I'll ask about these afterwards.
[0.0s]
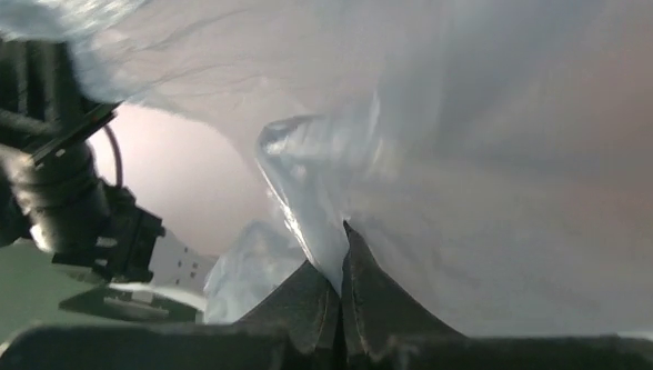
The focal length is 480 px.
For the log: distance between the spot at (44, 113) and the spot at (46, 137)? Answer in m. 0.015 meters.
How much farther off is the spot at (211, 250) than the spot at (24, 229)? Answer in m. 0.527 meters.
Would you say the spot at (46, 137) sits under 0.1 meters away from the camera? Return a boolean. False
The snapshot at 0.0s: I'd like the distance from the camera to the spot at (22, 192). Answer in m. 0.341 meters.
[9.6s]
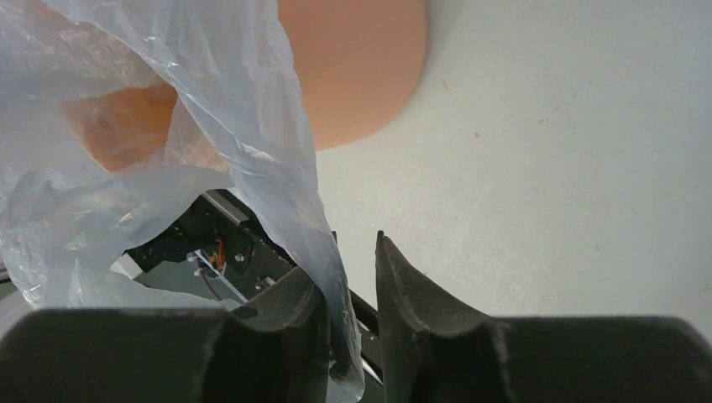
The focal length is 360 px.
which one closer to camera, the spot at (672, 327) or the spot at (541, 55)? The spot at (672, 327).
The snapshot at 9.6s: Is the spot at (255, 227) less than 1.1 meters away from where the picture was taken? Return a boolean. True
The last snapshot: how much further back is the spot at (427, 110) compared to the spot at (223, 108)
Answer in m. 0.256 meters.
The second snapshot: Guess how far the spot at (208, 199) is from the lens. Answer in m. 0.594 meters.
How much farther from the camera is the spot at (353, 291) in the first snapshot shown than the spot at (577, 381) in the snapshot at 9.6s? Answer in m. 0.061 meters.
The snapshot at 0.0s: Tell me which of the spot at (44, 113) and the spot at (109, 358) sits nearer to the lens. The spot at (109, 358).
